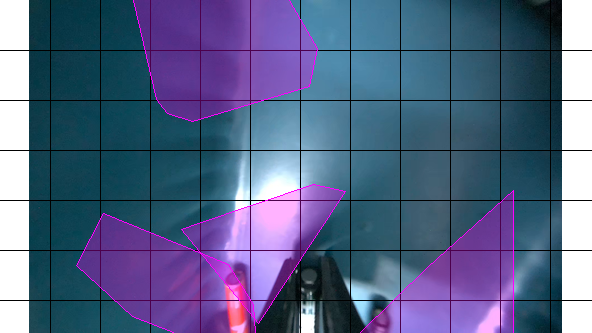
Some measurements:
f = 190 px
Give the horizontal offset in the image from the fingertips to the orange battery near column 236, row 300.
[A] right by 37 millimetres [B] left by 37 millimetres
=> [B] left by 37 millimetres
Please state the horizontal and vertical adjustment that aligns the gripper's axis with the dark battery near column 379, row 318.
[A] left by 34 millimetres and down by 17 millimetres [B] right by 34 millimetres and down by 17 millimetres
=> [B] right by 34 millimetres and down by 17 millimetres
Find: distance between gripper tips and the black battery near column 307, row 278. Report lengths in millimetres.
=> 11 millimetres
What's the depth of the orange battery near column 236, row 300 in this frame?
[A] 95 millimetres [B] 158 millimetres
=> [A] 95 millimetres
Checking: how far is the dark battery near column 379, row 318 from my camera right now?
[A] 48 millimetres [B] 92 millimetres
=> [B] 92 millimetres
